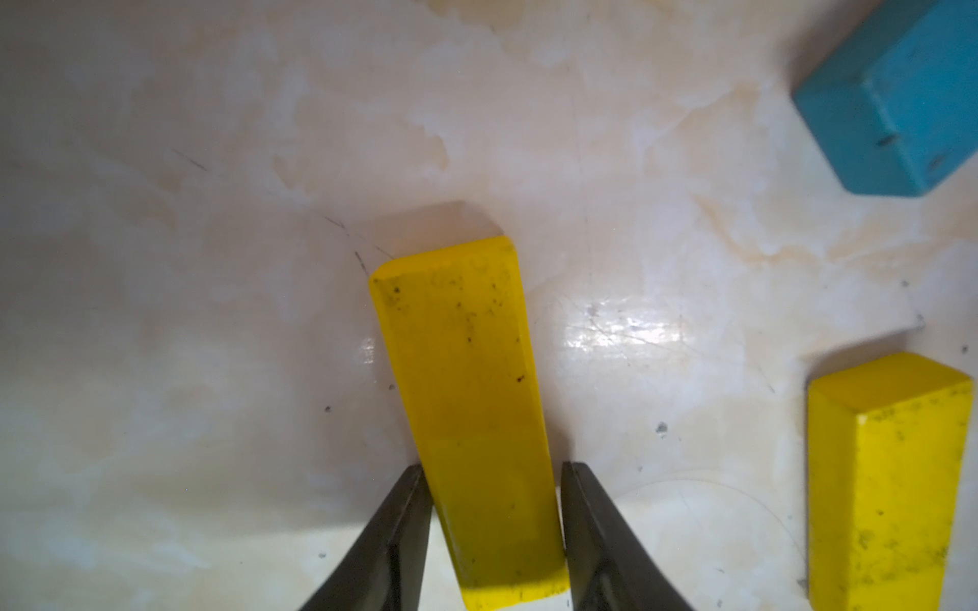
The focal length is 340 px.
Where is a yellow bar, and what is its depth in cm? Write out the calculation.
Location: (461, 371)
Endpoints: (415, 442), (542, 411)
Size in pixels = sqrt((542 - 415)^2 + (442 - 411)^2) = 131 px
Physical size ≈ 2.9 cm
Depth = focal length * physical size / size in pixels = 340 * 2.9 / 131 = 7.5 cm
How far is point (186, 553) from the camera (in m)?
0.10
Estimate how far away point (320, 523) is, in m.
0.10
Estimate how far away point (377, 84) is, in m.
0.07
